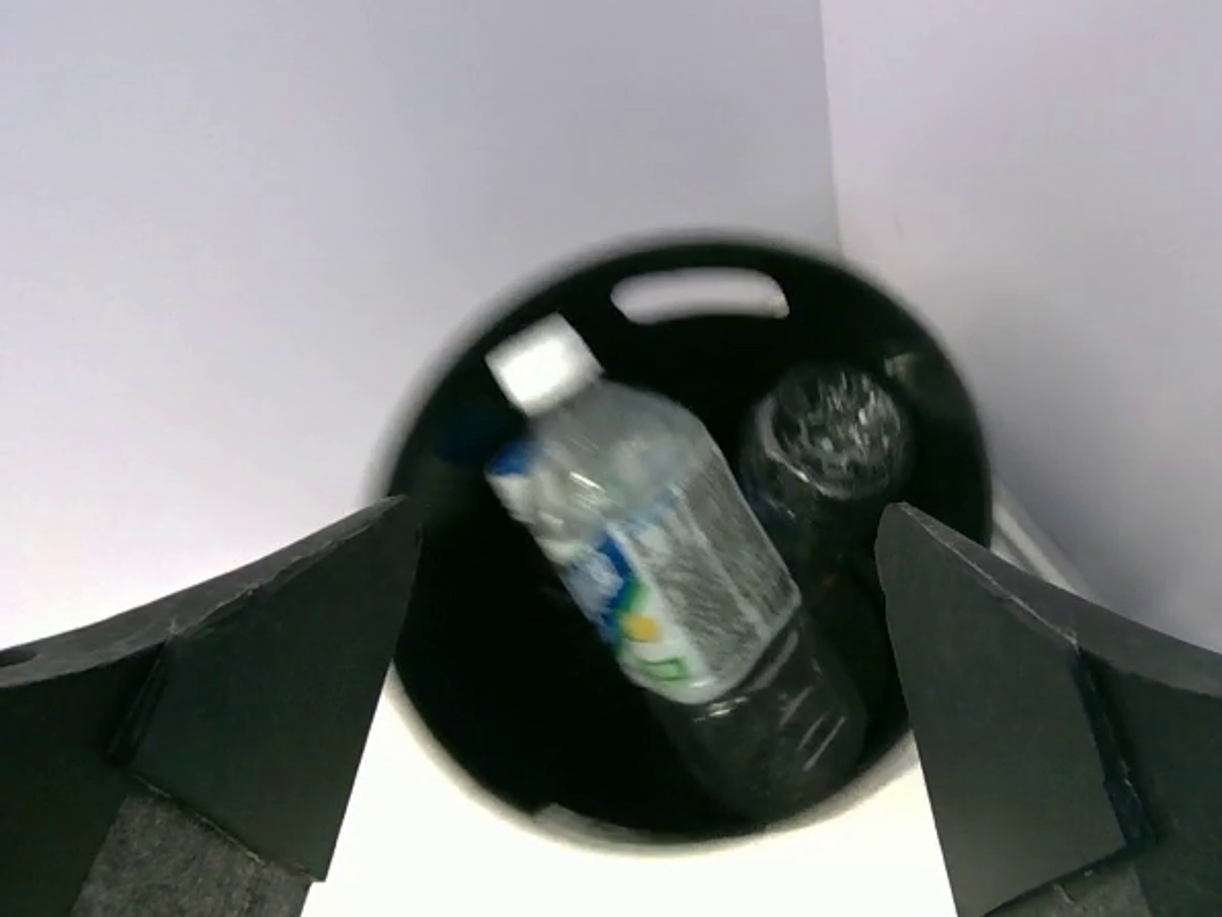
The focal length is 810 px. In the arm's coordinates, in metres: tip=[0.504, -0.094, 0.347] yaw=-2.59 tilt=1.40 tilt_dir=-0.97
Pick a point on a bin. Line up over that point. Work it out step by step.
Bin: at (507, 675)
Where the gripper would land: (766, 686)
Gap right in the image ≈ -0.087 m
Gap up in the image ≈ 0.004 m
Image right, in the arm's axes = (cos(yaw), sin(yaw)) = (cos(-2.59), sin(-2.59)) = (-0.852, -0.524)
Image up, in the arm's axes = (-sin(yaw), cos(yaw)) = (0.524, -0.852)
Move = gap right × image right + gap up × image up = -0.087 × (-0.852, -0.524) + 0.004 × (0.524, -0.852) = (0.076, 0.042) m
Goal = tip + move = (0.504, -0.094) + (0.076, 0.042) = (0.580, -0.052) m
Length of the move = √(0.076² + 0.042²) = 0.087 m
Lined up before moving (within 0.02 m)? 0.087 ≥ 0.02, so no
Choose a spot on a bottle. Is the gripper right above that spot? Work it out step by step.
Bottle: at (622, 487)
Where the gripper would land: (766, 686)
Gap right in the image ≈ -0.035 m
Gap up in the image ≈ 0.052 m
Image right, in the arm's axes = (cos(yaw), sin(yaw)) = (cos(-2.59), sin(-2.59)) = (-0.852, -0.524)
Image up, in the arm's axes = (-sin(yaw), cos(yaw)) = (0.524, -0.852)
Move = gap right × image right + gap up × image up = -0.035 × (-0.852, -0.524) + 0.052 × (0.524, -0.852) = (0.057, -0.026) m
Goal = tip + move = (0.504, -0.094) + (0.057, -0.026) = (0.561, -0.120) m
Length of the move = √(0.057² + (-0.026)²) = 0.063 m
Lined up (within 0.02 m)? 0.063 ≥ 0.02, so no
